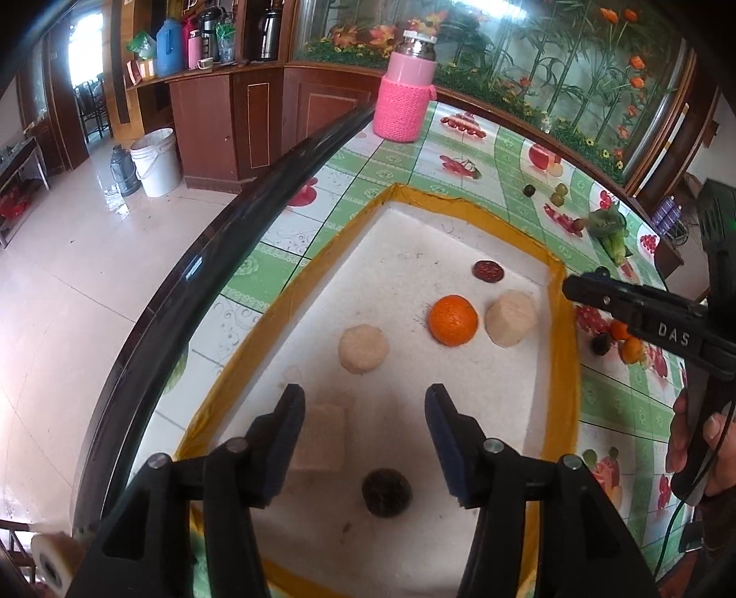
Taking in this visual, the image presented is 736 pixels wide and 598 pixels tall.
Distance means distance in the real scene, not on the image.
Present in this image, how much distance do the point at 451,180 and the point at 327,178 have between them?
16.8 centimetres

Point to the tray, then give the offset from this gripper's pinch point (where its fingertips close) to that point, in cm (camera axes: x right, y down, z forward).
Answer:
[559, 322], offset (16.0, -3.0, 6.1)

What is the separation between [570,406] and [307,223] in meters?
0.251

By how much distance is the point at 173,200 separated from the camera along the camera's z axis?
128.2 centimetres

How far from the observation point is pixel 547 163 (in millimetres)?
436

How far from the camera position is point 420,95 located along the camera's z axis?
30.3 centimetres

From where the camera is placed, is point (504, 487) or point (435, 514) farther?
point (435, 514)

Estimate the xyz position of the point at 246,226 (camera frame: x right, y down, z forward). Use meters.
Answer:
(-0.100, -0.077, 0.218)

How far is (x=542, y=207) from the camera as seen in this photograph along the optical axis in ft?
1.191

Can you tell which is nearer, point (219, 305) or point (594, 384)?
point (219, 305)

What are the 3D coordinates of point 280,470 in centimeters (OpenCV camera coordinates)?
(-2.5, 4.7, 7.5)

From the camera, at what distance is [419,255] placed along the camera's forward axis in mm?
240

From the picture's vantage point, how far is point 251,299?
0.622 feet

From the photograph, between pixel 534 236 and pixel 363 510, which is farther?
pixel 534 236

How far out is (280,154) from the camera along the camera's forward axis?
1282 mm

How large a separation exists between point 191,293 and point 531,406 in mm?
262

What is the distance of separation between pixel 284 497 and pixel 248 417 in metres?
0.050

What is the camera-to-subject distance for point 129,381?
13.5 cm
